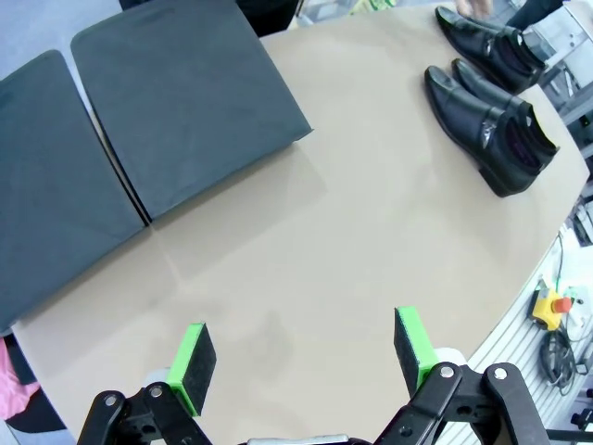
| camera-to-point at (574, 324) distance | 67cm |
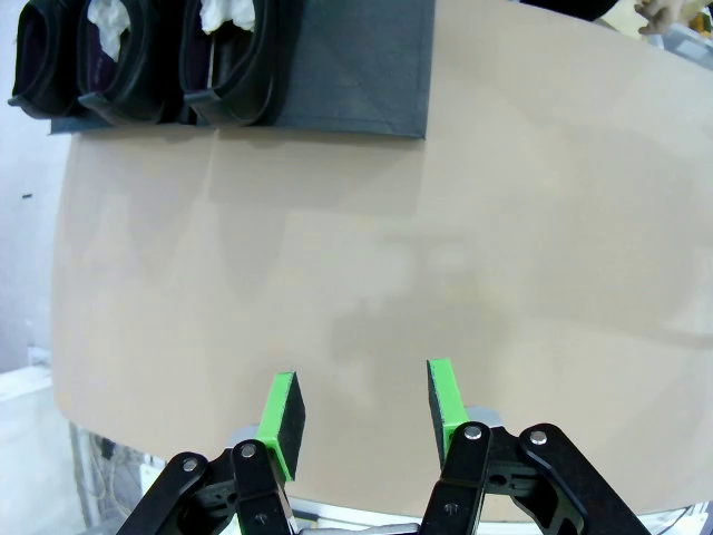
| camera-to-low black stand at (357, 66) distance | 32cm |
